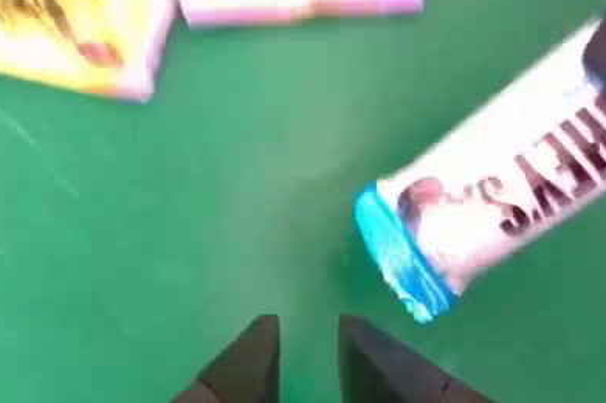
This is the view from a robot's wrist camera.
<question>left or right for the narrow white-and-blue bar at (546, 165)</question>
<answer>right</answer>
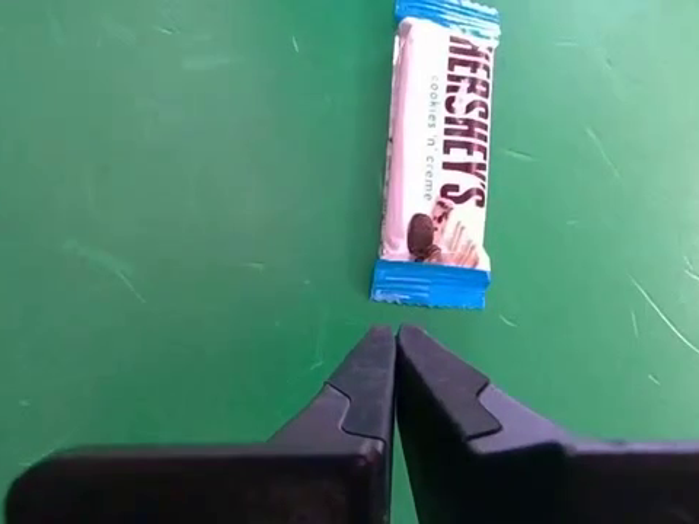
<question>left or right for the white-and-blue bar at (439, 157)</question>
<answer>right</answer>
